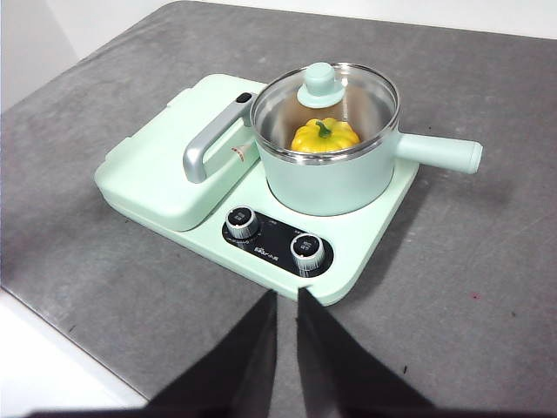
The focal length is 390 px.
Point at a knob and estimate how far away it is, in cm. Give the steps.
Position in the image: (306, 247)
Opposite edges: (304, 234), (311, 270)
Size in pixels = sqrt((311 - 304)^2 + (270 - 234)^2) = 37 px
Real size: about 3.7 cm
Distance from the camera = focal length * real size / size in pixels = 390 * 3.7 / 37 = 39.0 cm
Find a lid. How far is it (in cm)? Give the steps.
Position in the image: (351, 93)
Opposite edges: (325, 63), (325, 164)
Size in pixels = 164 - 63 = 101 px
Real size: about 10.3 cm
Distance from the camera = focal length * real size / size in pixels = 390 * 10.3 / 101 = 39.8 cm
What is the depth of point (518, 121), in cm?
56.4
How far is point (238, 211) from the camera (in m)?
0.44
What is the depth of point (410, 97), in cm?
63.7
